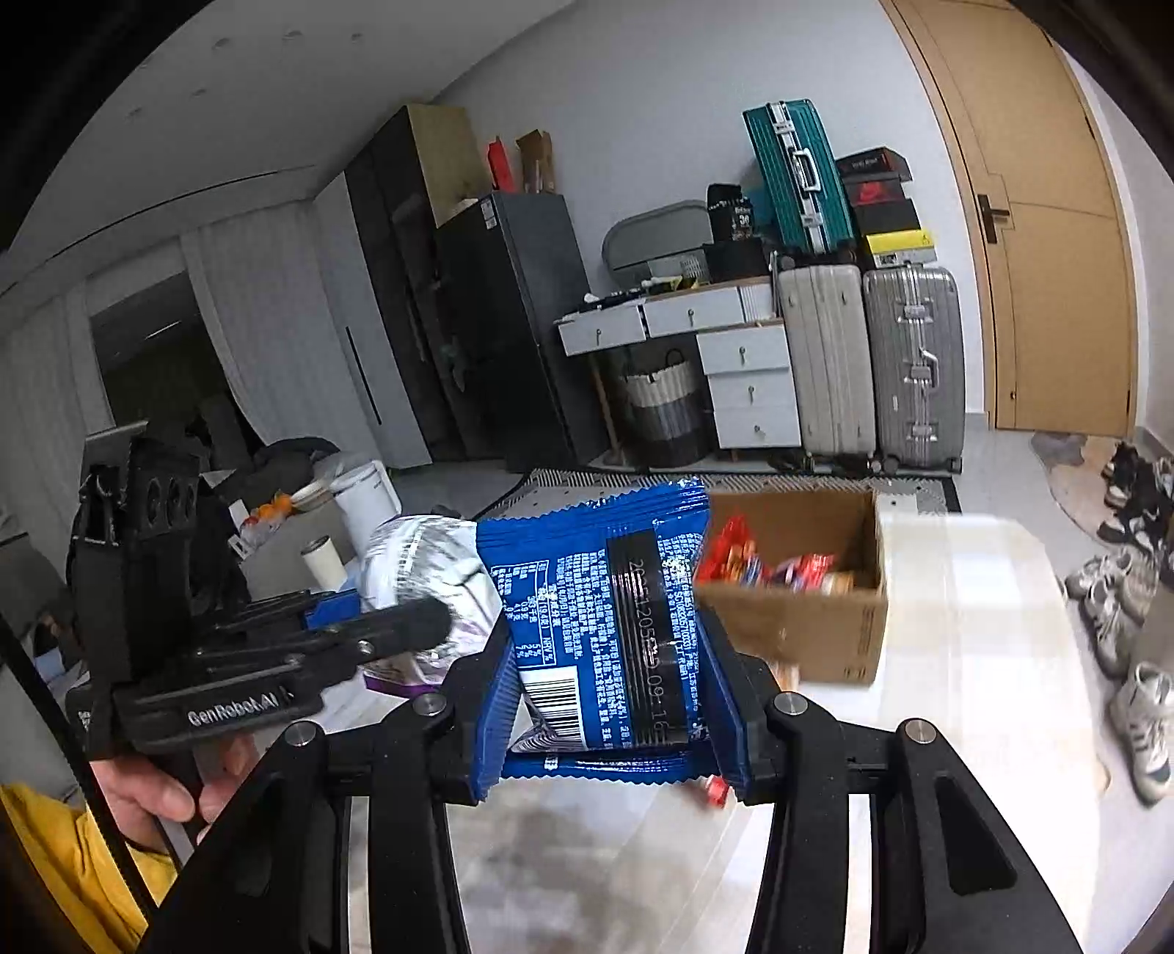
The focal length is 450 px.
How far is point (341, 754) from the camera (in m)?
0.06
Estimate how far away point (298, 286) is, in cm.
271.5
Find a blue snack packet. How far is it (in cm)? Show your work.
Position in the image: (593, 581)
Edges: (511, 630), (696, 629)
Apparent size = sqrt((696 - 511)^2 + (630 - 629)^2) = 185 px
Actual size ≈ 4.4 cm
Distance = focal length * actual size / apparent size = 450 * 4.4 / 185 = 10.7 cm
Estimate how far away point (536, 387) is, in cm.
233.1
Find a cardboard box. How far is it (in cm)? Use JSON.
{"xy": [833, 637], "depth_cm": 33.5}
